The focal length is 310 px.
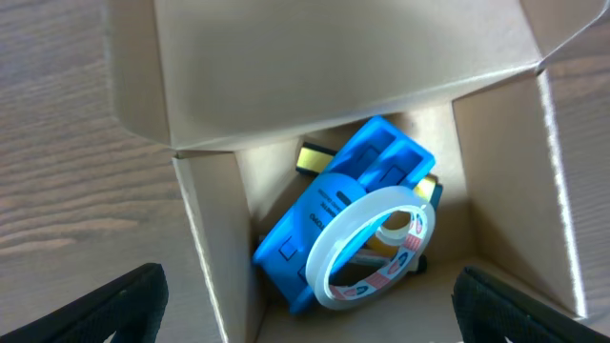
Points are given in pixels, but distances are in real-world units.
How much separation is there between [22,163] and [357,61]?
0.297 m

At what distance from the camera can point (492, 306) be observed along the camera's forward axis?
77 millimetres

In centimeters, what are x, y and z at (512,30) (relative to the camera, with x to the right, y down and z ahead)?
(9.9, -6.9, 14.8)

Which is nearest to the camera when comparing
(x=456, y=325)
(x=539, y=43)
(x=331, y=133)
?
(x=539, y=43)

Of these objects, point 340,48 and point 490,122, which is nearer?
point 340,48

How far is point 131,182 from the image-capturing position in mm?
262

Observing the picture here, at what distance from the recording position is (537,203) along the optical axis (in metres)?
0.170

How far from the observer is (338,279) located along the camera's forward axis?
0.253 m

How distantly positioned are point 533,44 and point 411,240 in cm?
13.5

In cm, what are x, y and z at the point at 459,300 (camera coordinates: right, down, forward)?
(4.6, 3.9, 9.3)

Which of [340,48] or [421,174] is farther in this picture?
[421,174]

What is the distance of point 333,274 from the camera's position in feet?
0.695

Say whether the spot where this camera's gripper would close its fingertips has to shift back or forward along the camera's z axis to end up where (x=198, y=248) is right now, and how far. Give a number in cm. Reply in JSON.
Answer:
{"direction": "forward", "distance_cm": 6.7}

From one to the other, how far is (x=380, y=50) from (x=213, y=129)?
9.3 cm

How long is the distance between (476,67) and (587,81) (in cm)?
17.2

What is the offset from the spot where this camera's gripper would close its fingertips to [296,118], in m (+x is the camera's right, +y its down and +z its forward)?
(-0.004, -0.061, 0.062)

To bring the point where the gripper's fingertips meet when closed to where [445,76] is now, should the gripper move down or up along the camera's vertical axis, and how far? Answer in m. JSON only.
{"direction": "up", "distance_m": 0.080}

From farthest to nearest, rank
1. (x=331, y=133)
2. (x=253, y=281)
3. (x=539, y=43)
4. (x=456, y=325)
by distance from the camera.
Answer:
(x=331, y=133), (x=253, y=281), (x=456, y=325), (x=539, y=43)

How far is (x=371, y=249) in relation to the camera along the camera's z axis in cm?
24.0

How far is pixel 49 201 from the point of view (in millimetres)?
266

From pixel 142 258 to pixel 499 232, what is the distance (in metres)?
0.285

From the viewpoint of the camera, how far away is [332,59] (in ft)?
0.513

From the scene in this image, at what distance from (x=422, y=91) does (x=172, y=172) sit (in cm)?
20.7

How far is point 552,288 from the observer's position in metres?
0.172

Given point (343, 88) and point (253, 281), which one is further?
point (253, 281)

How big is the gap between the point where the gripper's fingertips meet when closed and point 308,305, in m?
0.137

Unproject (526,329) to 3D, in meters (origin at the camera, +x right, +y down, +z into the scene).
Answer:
(0.048, 0.034, 0.066)
